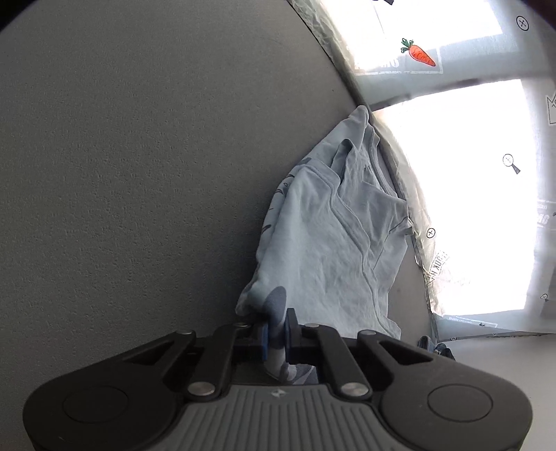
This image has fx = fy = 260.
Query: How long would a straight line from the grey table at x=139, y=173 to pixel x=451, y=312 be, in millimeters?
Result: 905 millimeters.
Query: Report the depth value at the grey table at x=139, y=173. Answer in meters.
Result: 0.157 meters.
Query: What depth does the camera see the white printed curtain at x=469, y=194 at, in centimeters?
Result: 45.0 centimeters.
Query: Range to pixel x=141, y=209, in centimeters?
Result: 15.8 centimeters.
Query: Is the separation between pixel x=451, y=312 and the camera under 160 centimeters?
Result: Yes.
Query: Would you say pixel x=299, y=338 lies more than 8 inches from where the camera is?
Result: No.
